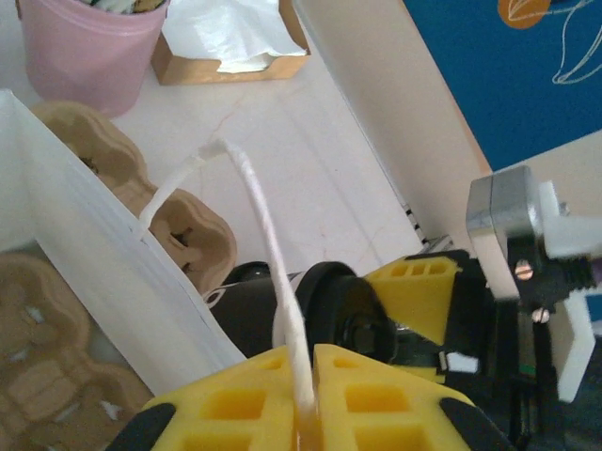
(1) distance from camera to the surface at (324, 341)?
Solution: 18.2 cm
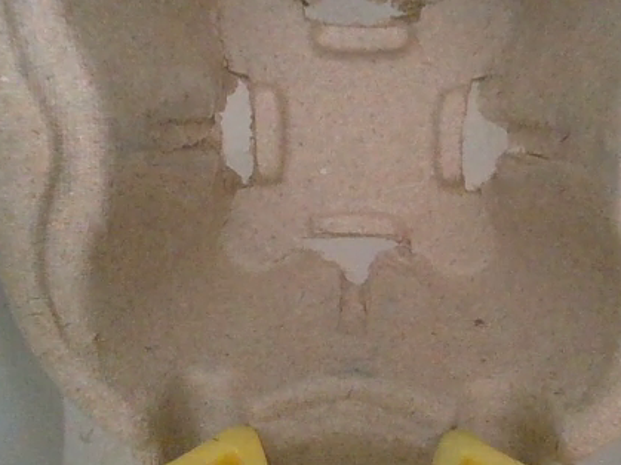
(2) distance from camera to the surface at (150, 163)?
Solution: 9.7 cm
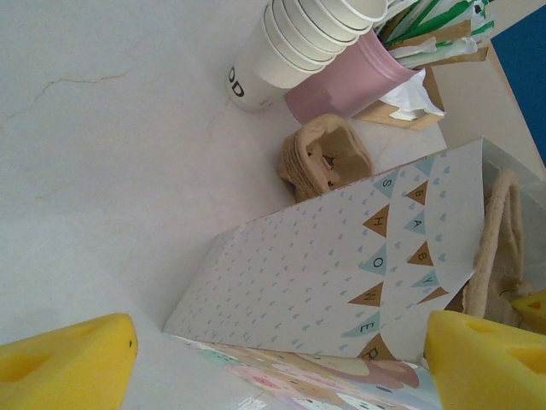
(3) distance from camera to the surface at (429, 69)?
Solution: 64.5 cm
